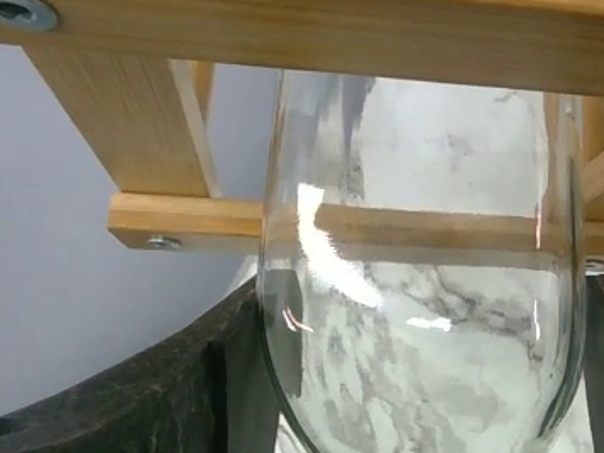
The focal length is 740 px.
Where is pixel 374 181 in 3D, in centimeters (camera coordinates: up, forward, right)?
(0.7, 11.5, 1.2)

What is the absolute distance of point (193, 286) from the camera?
0.448 m

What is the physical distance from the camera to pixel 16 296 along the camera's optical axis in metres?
0.398

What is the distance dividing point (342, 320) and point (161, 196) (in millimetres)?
72

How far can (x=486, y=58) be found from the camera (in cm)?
8.1

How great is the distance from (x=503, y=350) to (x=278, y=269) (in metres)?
0.038

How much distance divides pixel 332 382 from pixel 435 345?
17 mm

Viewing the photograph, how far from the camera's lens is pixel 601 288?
124 millimetres

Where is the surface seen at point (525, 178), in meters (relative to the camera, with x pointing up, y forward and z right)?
(0.008, 0.112, 0.035)

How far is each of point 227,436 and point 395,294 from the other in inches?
1.22

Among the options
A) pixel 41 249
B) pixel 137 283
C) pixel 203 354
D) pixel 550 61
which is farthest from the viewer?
pixel 137 283

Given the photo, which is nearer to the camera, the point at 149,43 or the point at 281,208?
the point at 149,43

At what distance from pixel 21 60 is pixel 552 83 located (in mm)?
300

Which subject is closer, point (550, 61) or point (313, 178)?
point (550, 61)

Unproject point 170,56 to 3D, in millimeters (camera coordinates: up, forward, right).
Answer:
(20, 88, -15)

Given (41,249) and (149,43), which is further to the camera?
(41,249)

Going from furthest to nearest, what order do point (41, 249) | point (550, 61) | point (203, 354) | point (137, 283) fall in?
point (137, 283)
point (41, 249)
point (203, 354)
point (550, 61)

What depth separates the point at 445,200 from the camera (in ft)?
0.368

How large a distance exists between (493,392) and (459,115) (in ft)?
0.144

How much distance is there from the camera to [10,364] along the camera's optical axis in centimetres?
41.6

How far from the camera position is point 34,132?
1.181 feet

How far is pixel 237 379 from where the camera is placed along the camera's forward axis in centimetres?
11.3

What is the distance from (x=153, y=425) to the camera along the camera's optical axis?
3.38 inches
